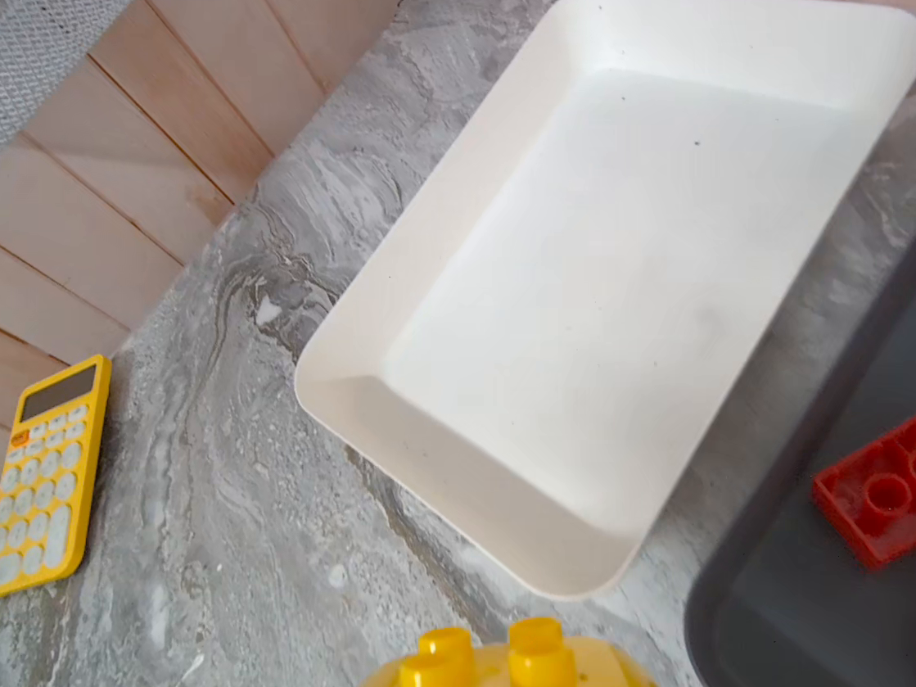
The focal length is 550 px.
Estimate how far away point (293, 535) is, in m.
0.288
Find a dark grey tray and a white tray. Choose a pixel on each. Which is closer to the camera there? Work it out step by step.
Dark grey tray: pixel (823, 649), depth ≈ 18.9 cm
White tray: pixel (528, 353), depth ≈ 27.5 cm
Comparison: 18.9 < 27.5
Answer: dark grey tray
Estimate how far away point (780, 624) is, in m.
0.196
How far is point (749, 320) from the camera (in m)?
0.239
